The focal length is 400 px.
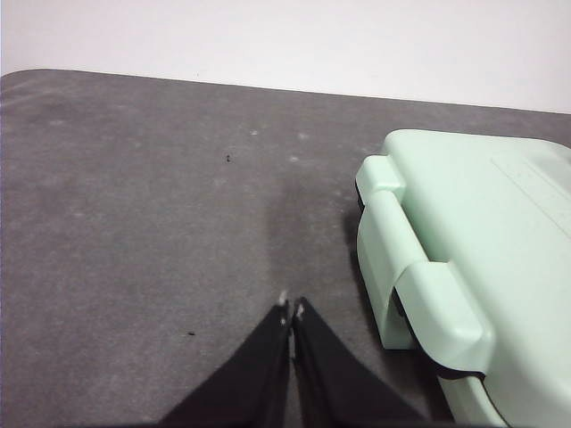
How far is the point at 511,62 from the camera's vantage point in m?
0.689

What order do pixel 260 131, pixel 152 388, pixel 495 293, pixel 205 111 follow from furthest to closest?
pixel 205 111
pixel 260 131
pixel 152 388
pixel 495 293

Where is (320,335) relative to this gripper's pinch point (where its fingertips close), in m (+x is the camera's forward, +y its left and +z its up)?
(-0.028, -0.006, 0.001)

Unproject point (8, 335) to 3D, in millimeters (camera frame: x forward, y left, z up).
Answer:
(233, 163, -70)

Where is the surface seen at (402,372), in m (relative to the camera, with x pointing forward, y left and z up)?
(0.240, -0.065, -0.093)

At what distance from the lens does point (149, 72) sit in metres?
0.649

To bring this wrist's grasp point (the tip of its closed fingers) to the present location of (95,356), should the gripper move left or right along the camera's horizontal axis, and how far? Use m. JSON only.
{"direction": "left", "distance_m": 0.111}

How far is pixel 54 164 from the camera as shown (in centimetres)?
39.4

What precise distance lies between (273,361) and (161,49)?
64.6cm

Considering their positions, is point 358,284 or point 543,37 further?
point 543,37

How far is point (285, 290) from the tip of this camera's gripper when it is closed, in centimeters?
16.6

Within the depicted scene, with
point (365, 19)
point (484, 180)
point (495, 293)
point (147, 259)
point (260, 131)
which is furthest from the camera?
point (365, 19)

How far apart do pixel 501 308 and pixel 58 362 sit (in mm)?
227

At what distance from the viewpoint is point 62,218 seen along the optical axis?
328 millimetres

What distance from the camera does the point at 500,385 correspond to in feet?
0.554

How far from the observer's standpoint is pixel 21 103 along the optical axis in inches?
20.12

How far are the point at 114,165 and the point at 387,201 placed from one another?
28.2 cm

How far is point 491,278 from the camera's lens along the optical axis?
190 millimetres

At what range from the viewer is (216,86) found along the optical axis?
657 millimetres

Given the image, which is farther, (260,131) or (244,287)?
(260,131)

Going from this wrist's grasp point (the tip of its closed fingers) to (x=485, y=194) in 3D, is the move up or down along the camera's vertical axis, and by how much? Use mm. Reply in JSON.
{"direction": "up", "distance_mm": 42}

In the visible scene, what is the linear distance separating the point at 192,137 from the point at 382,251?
0.314 metres

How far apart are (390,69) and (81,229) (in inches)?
21.73

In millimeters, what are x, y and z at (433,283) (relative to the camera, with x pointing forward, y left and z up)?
(197, -68, -34)

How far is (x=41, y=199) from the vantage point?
34.5 cm

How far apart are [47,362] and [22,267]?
8.8cm

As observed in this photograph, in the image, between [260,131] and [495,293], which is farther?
[260,131]
